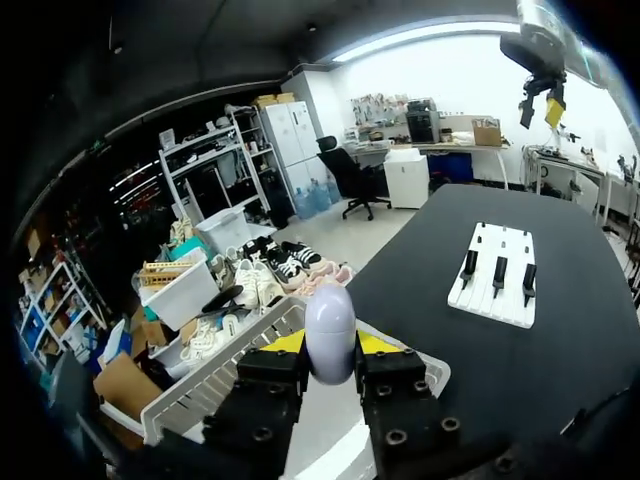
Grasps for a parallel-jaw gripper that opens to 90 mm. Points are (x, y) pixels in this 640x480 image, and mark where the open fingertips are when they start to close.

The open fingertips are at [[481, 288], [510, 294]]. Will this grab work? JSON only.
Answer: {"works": true}

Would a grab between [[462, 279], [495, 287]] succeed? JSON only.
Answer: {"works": false, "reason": "finger_hits_object"}

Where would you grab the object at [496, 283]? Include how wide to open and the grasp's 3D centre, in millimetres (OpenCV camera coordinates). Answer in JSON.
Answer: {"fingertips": [[479, 288], [512, 296]], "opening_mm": 65, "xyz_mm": [262, 66, 265]}

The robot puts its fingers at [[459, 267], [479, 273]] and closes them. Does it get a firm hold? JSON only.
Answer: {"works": true}

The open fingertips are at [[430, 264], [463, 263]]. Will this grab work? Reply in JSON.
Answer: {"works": false, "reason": "finger_hits_object"}

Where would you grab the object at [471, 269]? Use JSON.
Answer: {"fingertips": [[457, 271], [478, 276]]}

